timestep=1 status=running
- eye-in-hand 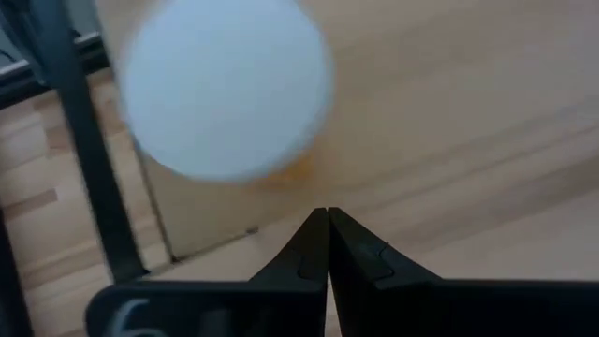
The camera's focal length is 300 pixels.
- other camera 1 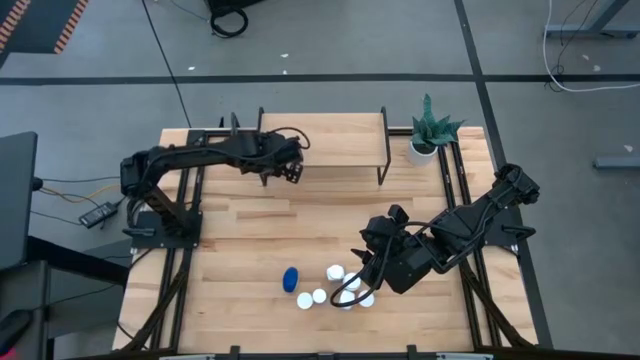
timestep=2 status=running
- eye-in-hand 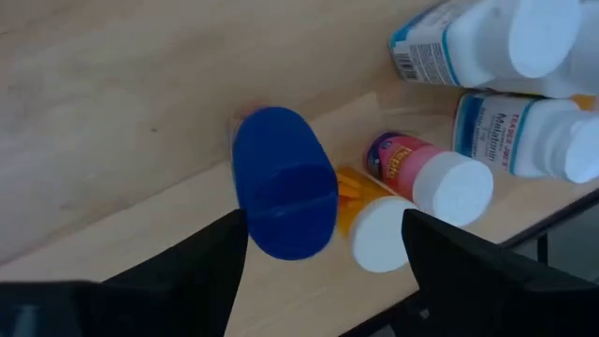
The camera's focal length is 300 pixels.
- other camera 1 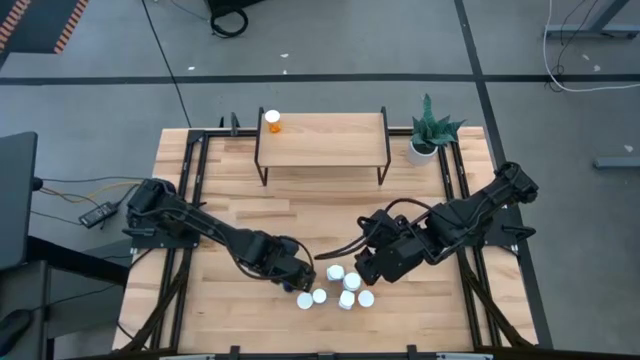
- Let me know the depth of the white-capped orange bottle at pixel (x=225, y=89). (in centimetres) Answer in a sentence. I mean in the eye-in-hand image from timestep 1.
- The white-capped orange bottle at pixel (x=225, y=89) is at a depth of 5.9 cm.
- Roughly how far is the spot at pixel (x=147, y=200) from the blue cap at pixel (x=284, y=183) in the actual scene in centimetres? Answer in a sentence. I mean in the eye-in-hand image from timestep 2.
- In the real scene, the spot at pixel (x=147, y=200) and the blue cap at pixel (x=284, y=183) are separated by 12.4 cm, point to point.
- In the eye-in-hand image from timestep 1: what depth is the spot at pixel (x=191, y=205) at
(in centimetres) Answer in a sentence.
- The spot at pixel (x=191, y=205) appears at a camera distance of 12.7 cm.
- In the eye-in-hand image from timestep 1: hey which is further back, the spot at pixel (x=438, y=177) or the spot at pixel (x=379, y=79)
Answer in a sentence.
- Checking the spot at pixel (x=438, y=177) against the spot at pixel (x=379, y=79), the farther from the camera turns out to be the spot at pixel (x=438, y=177).
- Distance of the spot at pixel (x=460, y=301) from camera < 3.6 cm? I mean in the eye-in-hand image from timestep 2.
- No.
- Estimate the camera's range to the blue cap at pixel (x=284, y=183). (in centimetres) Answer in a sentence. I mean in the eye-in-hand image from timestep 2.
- Along the camera's viewing axis, the blue cap at pixel (x=284, y=183) is 10.7 cm out.
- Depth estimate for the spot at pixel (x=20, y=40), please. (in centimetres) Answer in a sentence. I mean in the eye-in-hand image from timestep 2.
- Relative to the camera, the spot at pixel (x=20, y=40) sits at a depth of 14.7 cm.
